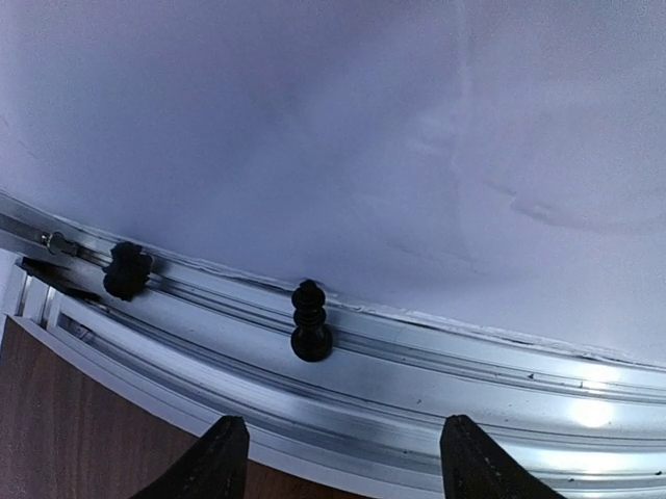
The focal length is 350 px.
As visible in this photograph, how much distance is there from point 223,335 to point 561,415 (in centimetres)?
17.6

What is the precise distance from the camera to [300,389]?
15.7 centimetres

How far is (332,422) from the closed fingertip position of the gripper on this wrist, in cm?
3.7

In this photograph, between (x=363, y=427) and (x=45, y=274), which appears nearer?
(x=363, y=427)

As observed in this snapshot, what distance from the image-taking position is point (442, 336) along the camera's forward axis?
15.7cm

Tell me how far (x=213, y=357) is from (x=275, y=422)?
0.056 m

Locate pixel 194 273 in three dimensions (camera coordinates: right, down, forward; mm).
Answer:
(-78, 15, 180)

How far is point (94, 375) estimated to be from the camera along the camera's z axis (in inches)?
4.91

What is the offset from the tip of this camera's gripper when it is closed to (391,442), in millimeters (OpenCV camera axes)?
(19, 21, 29)

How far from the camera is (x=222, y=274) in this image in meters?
0.178

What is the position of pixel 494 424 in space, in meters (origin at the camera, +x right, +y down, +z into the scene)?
(0.074, 0.084, 0.141)

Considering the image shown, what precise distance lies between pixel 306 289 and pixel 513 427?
0.118m

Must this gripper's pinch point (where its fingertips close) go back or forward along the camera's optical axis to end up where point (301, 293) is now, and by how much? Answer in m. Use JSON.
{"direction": "forward", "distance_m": 0.043}

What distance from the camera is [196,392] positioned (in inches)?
5.36

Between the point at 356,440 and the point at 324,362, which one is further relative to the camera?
the point at 324,362

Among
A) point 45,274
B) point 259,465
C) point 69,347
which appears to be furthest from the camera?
point 45,274

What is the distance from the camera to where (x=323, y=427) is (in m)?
0.126

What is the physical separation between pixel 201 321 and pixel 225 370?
45mm

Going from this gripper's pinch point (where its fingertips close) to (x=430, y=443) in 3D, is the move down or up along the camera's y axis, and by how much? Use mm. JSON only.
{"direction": "down", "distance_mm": 22}

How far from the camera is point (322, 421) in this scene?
12.6 cm

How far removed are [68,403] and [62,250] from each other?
0.364 feet

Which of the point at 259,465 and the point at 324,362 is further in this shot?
the point at 324,362

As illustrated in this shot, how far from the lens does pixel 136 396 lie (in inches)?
4.74

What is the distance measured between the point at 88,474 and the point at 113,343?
0.225ft

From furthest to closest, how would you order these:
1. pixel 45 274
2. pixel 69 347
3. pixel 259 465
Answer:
pixel 45 274 → pixel 69 347 → pixel 259 465

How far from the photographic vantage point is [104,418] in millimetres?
120

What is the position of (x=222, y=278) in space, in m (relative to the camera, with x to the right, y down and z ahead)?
(-0.061, 0.016, 0.178)
